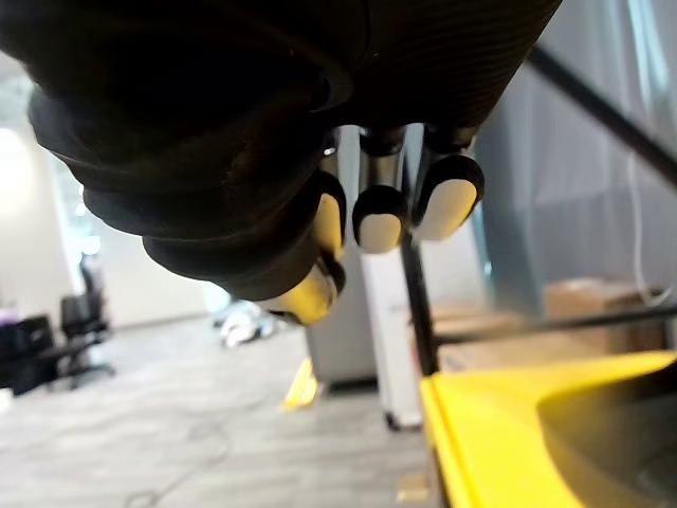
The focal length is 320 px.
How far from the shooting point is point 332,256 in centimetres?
10.5

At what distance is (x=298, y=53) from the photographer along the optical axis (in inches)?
2.10

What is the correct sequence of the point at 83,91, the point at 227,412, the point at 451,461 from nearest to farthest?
the point at 83,91, the point at 451,461, the point at 227,412

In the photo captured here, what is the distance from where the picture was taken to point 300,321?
106 millimetres

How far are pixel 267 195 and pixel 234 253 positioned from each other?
16mm

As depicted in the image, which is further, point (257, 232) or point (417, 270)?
point (417, 270)

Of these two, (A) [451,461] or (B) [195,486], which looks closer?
(A) [451,461]

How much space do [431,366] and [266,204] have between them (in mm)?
514

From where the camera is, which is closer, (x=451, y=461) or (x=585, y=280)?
(x=451, y=461)

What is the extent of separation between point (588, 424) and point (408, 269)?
1.036 feet

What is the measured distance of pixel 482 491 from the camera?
23.6cm

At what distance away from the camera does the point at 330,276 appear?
0.105 meters

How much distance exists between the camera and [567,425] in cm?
28.0

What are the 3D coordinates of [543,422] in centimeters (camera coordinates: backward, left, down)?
(-29.3, -19.4, 14.3)

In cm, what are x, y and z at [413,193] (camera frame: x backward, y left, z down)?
(-10.8, -2.8, -2.5)

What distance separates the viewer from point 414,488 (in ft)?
3.521

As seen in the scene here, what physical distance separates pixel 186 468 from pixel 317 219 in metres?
1.693

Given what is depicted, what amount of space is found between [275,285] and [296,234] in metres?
0.016

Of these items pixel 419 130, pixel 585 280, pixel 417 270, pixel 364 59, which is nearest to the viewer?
pixel 364 59

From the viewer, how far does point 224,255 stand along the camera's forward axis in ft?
0.226

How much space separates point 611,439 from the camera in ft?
0.823

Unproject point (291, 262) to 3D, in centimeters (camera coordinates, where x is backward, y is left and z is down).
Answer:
(-7.9, 1.0, -0.1)
